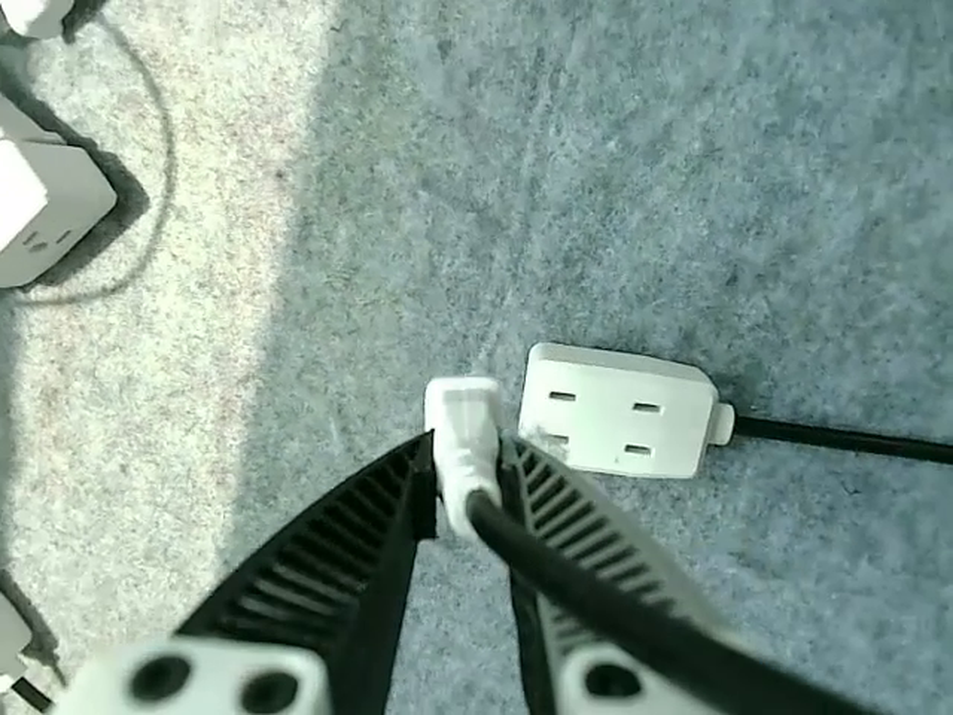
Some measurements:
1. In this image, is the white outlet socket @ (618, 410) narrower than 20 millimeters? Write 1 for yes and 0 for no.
0
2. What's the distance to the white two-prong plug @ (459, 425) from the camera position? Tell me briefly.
About 132 millimeters from the camera.
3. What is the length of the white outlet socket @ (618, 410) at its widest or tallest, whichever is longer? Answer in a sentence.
It's 59 millimeters long.
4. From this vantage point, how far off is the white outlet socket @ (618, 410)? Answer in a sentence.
It's 177 millimeters away.
